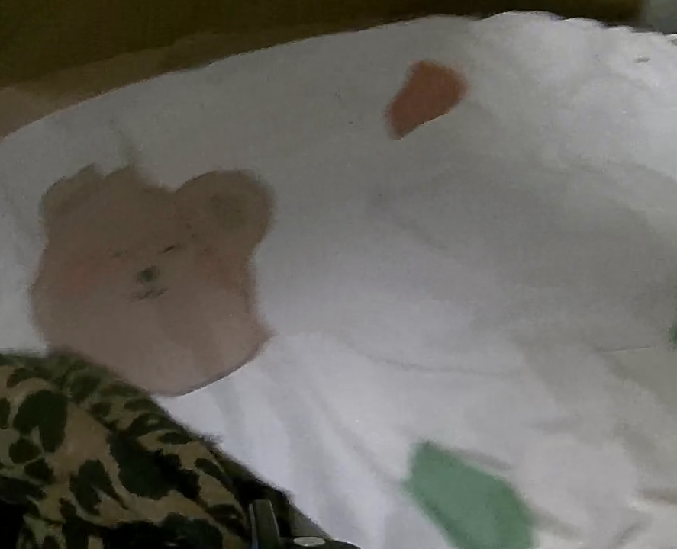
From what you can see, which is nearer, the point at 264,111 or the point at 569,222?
the point at 569,222

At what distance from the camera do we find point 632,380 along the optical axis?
0.270 metres

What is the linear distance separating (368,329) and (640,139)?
8.86 inches

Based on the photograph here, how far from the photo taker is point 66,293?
36.6 centimetres

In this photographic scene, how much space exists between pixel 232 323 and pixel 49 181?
0.228m

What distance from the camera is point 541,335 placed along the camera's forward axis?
0.961 feet

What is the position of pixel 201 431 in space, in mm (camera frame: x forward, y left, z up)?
(299, 73, -84)

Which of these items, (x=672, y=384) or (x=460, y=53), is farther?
(x=460, y=53)

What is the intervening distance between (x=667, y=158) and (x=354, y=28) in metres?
0.267

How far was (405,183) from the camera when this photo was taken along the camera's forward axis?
0.356 metres

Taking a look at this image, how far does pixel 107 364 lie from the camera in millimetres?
332

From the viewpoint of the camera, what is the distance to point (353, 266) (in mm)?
334

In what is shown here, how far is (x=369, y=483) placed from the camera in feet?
0.890

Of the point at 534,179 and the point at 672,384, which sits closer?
the point at 672,384

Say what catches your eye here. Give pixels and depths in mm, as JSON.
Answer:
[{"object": "white sheet", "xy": [402, 262], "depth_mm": 329}, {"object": "brown bear", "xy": [150, 270], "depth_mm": 360}]

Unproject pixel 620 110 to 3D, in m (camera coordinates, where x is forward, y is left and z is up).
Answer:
(0.353, -0.194, 0.119)

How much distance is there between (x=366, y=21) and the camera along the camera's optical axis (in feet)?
1.528

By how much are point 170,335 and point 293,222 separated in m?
0.101
